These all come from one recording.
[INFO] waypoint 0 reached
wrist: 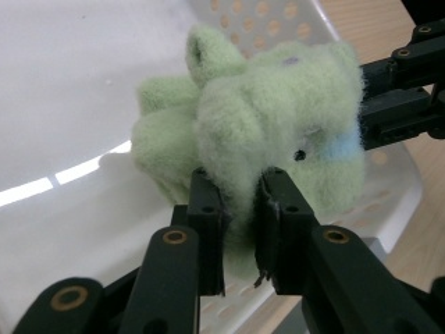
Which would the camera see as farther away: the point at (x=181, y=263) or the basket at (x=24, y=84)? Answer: the basket at (x=24, y=84)
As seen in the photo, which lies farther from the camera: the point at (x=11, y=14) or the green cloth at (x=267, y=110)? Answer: the point at (x=11, y=14)
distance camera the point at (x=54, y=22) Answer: 0.179m
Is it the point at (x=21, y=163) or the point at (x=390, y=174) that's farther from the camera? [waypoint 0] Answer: the point at (x=390, y=174)
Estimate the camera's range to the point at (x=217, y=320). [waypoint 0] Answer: 0.135m
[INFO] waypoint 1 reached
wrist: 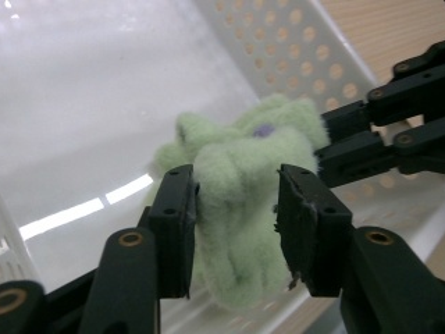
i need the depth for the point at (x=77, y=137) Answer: 0.186m
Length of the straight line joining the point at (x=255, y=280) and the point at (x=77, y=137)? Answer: 0.136m
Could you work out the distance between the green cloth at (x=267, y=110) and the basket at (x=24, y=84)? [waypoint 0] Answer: 0.144m
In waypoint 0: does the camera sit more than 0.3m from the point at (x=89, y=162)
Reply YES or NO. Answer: NO
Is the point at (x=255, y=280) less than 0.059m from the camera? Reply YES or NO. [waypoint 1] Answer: NO
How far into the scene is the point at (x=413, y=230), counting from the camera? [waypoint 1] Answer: 0.153m
